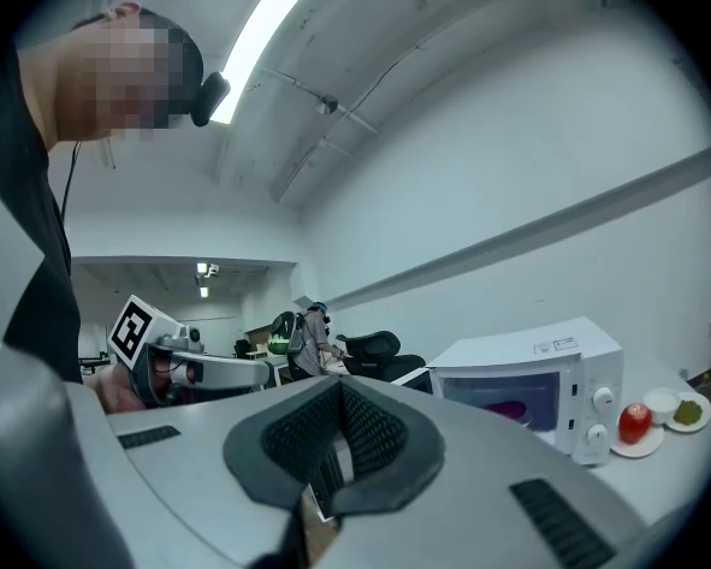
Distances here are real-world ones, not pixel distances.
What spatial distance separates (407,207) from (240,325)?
203.99 inches

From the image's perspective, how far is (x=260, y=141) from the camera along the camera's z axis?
1.652 meters

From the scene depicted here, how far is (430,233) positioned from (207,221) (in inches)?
97.86

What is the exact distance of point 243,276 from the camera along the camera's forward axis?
4.463m

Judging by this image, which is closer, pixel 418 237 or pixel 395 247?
pixel 418 237

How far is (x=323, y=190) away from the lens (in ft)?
7.767

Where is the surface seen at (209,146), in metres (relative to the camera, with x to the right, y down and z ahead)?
(-1.697, -1.669, 1.467)

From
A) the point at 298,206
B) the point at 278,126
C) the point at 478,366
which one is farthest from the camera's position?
the point at 298,206

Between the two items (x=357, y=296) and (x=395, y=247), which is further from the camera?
(x=357, y=296)

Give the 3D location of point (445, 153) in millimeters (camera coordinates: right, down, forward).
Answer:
(742, -1059, 1221)

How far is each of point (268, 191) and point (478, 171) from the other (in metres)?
2.695

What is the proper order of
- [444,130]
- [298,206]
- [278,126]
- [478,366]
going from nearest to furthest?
[478,366], [444,130], [278,126], [298,206]

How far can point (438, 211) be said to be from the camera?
52.24 inches

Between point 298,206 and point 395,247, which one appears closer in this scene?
point 395,247

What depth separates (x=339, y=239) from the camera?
7.058ft

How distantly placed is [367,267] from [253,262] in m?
1.541

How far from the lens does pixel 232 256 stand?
1.953 metres

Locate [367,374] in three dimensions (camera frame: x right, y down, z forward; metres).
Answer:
(0.070, 0.493, 0.932)

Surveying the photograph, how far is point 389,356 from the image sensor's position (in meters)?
0.840

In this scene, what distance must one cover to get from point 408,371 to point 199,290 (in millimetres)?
5538

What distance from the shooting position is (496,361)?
0.329 metres

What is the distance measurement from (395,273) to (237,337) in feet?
16.009

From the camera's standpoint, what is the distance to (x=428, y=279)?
60.79 inches
